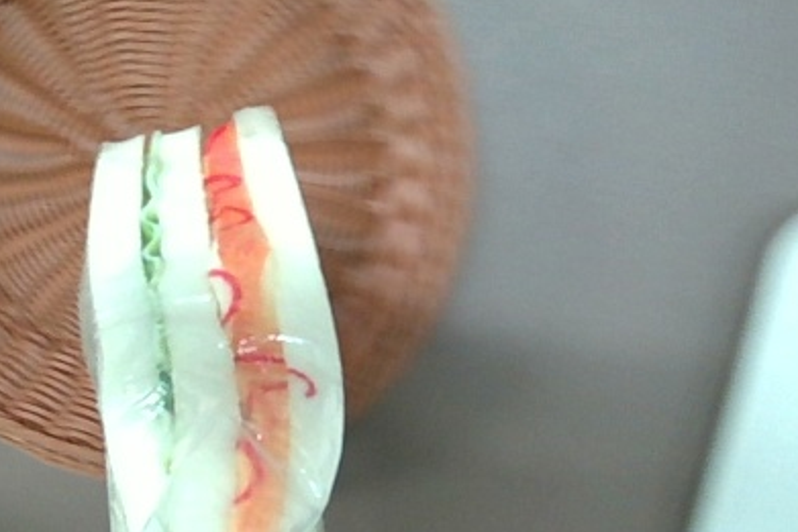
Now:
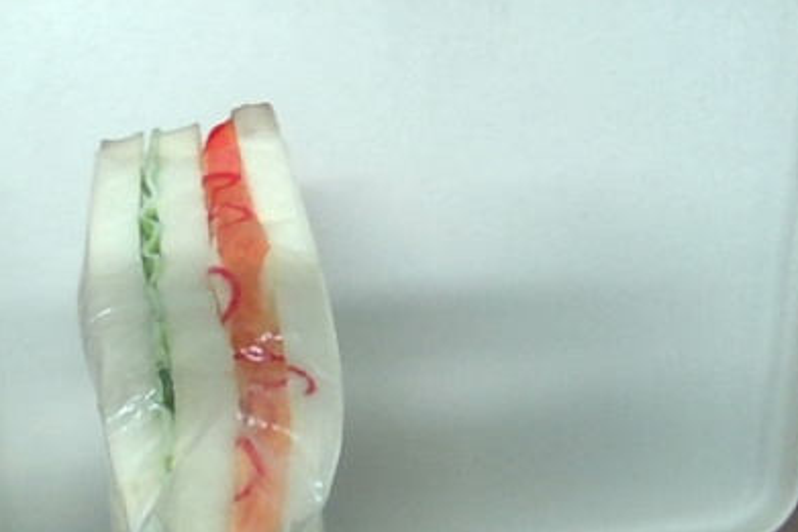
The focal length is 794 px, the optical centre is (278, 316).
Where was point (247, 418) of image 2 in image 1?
moved
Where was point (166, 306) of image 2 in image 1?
moved
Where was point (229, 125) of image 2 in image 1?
moved
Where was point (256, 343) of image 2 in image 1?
moved
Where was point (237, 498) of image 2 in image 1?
moved
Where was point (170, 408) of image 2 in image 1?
moved
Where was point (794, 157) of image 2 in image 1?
out of view
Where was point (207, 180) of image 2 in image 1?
moved
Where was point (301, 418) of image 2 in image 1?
moved
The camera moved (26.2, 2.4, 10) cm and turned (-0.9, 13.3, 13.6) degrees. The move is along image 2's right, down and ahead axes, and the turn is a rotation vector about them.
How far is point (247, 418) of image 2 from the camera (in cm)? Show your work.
Same point in image 1: it moved, so can't triangulate
Depth ≈ 14.7 cm
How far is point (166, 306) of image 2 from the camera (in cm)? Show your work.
Same point in image 1: it moved, so can't triangulate
Depth ≈ 16.2 cm
